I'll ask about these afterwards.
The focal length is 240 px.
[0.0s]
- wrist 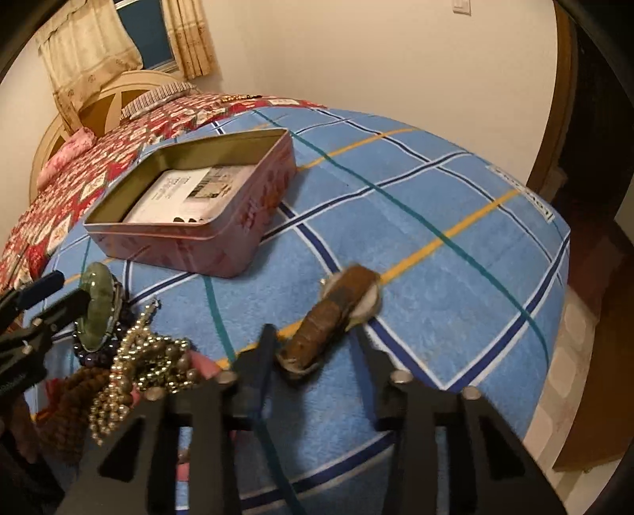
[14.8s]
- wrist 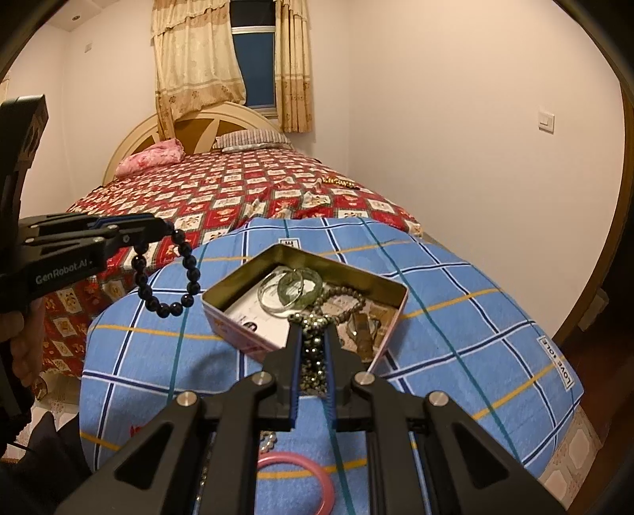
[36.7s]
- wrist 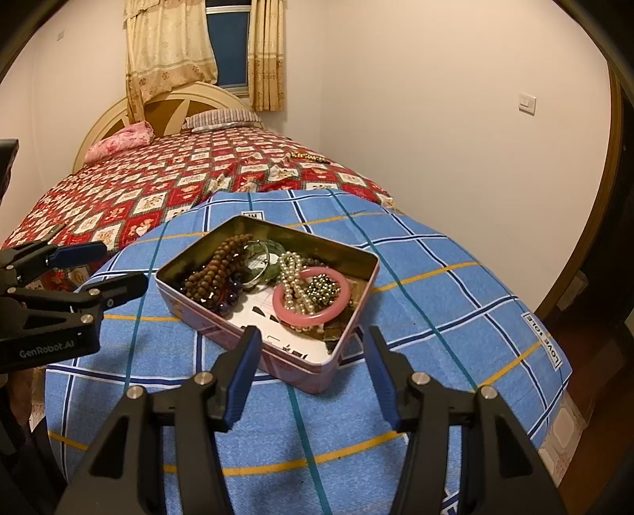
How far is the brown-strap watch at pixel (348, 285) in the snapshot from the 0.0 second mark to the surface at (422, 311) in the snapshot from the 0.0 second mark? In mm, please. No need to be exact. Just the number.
44
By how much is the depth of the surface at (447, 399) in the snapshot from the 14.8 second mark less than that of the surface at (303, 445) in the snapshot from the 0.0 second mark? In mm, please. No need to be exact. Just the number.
26
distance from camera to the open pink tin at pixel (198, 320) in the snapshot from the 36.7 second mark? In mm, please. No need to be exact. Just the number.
205
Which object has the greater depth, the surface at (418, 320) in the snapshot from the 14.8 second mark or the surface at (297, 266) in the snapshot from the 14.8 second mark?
surface at (297, 266) in the snapshot from the 14.8 second mark
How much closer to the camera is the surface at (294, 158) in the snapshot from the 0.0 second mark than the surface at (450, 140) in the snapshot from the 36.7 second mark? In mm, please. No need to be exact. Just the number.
792
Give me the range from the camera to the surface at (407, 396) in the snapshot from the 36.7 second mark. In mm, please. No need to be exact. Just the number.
69
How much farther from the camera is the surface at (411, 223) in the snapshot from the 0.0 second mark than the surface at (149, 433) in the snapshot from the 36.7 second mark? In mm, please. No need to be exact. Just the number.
113
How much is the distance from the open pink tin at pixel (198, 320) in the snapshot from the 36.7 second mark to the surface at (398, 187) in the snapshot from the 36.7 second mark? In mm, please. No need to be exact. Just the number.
1625
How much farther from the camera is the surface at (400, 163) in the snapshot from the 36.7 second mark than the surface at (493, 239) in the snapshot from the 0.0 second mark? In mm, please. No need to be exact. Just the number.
1305
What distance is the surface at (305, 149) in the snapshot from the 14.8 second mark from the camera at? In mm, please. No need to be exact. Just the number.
2298
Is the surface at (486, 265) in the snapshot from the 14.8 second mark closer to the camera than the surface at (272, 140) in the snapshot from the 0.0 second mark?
no
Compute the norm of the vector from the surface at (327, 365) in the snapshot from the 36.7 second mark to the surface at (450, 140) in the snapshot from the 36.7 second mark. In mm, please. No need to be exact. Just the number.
1386
